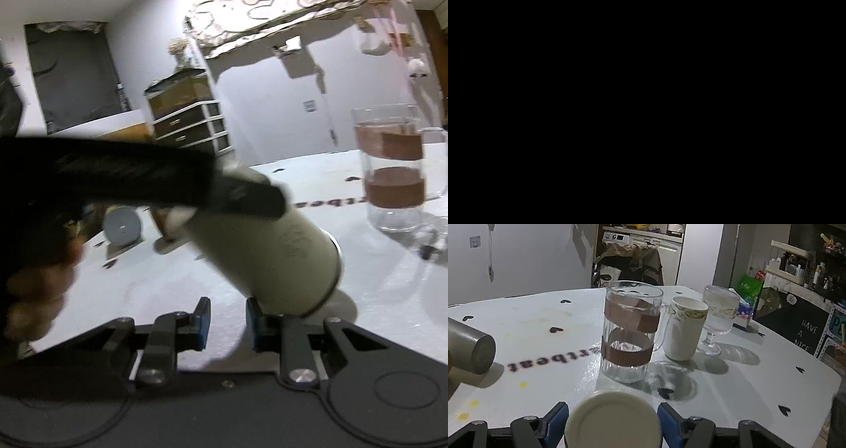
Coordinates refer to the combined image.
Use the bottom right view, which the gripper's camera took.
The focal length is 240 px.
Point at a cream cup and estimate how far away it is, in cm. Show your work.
Location: (613, 431)
Edges: (564, 432), (661, 432)
Size in pixels = 661 - 564 = 97 px
Physical size ≈ 5.0 cm
Distance = focal length × physical size / size in pixels = 240 × 5.0 / 97 = 12.4 cm
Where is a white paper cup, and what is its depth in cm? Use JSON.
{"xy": [686, 328], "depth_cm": 35.1}
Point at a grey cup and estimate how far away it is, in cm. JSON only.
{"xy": [460, 342], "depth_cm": 27.2}
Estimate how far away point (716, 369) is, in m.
0.381
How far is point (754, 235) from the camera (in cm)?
166.8
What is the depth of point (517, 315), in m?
0.486
